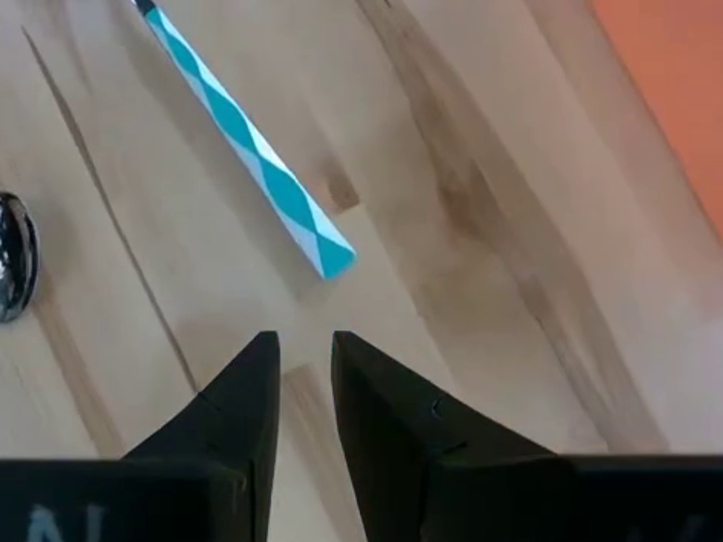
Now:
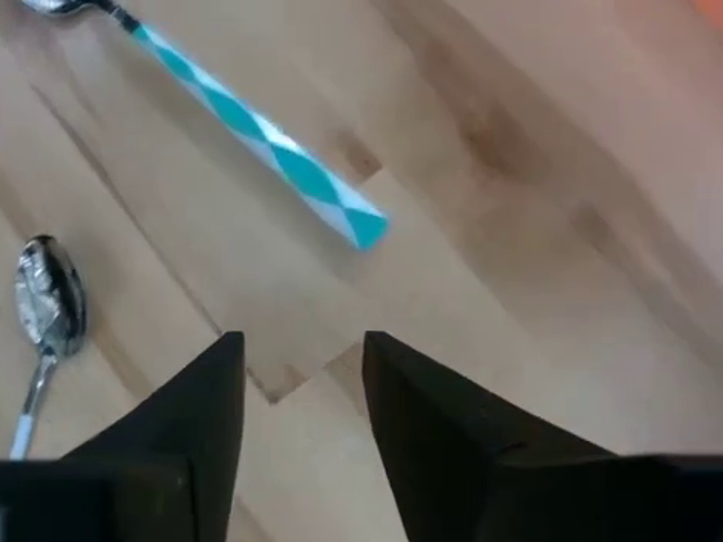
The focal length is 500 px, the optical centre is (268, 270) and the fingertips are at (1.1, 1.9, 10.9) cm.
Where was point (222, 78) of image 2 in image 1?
[225, 81]
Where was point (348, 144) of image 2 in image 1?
[332, 174]
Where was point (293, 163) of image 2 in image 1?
[277, 179]
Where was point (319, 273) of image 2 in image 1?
[280, 293]
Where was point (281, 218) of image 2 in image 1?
[254, 230]
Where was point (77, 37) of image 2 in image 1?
[86, 2]
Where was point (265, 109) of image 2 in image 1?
[260, 121]
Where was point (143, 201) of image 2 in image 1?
[119, 184]
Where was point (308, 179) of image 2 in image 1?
[289, 199]
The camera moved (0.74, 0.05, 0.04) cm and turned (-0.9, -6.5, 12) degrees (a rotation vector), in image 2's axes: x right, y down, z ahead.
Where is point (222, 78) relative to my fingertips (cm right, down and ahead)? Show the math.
Same point in image 1: (225, 81)
Lens distortion: small
Without the rotation = (225, 81) rotated by (0.9, 6.5, -12) degrees = (242, 81)
Disparity in x = 242 - 222 = 20 px
Pixels from centre = 242 - 268 = -26 px
Depth = (focal length * move right - pixels from centre * move ahead) / disparity = (500 * 0.74 - (-26) * 0.04) / 20 = (370 - (-1.04)) / 20 = 371.04 / 20 = 18.6 cm
Right of the camera = (x - centre x) * depth / focal length = (222 - 268) * 18.6 / 500 = -1.7 cm
Down from the camera = (y - centre y) * depth / focal length = (78 - 270) * 18.6 / 500 = -7.1 cm
Offset = (right, down, depth) - fingertips = (-1.7, -7.1, 18.6) - (1.1, 1.9, 10.9) = (-2.8, -9.0, 7.7) cm
If I closed now, would that point be between the fingertips? no
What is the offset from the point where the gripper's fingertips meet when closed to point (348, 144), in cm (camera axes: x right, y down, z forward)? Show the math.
Same point in image 1: (332, 174)
Lens distortion: small
Without the rotation = (332, 174) rotated by (0.9, 6.5, -12) degrees = (368, 146)
Disparity in x = 368 - 348 = 20 px
Pixels from centre = 368 - 268 = 100 px
Depth = (focal length * move right - pixels from centre * move ahead) / disparity = (500 * 0.74 - 100 * 0.04) / 20 = (370 - 4) / 20 = 366 / 20 = 18.3 cm
Right of the camera = (x - centre x) * depth / focal length = (348 - 268) * 18.3 / 500 = 2.9 cm
Down from the camera = (y - centre y) * depth / focal length = (144 - 270) * 18.3 / 500 = -4.6 cm
Offset = (right, down, depth) - fingertips = (2.9, -4.6, 18.3) - (1.1, 1.9, 10.9) = (1.8, -6.5, 7.4) cm
If I closed now, would that point be between the fingertips? no
